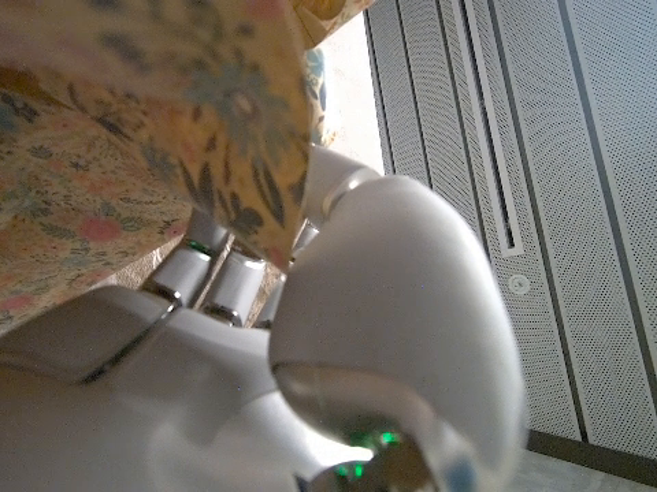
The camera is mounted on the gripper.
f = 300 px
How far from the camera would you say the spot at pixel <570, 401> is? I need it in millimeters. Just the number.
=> 1076
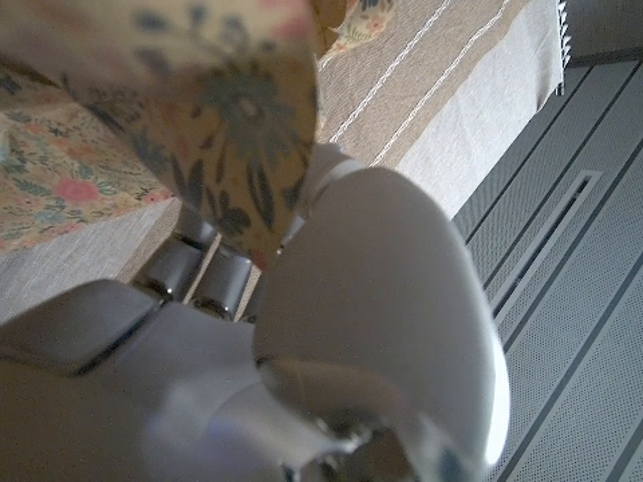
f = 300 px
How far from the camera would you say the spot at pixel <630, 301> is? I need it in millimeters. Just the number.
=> 1129
